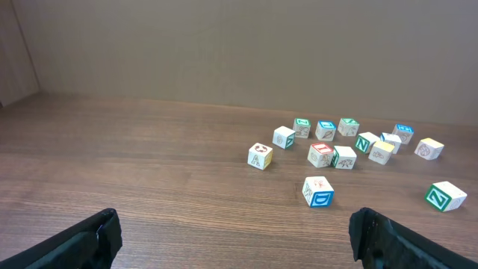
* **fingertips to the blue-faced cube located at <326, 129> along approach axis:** 0.38 m.
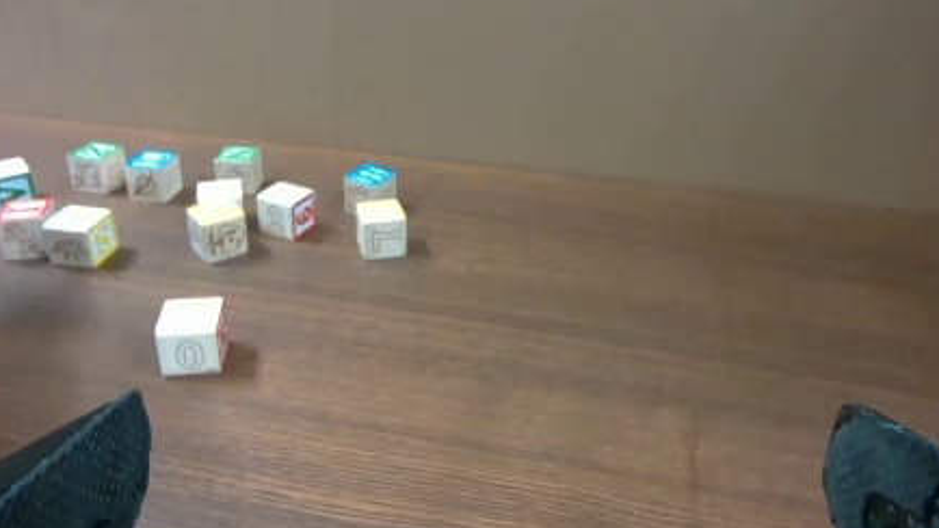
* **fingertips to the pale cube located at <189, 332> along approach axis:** 0.22 m.
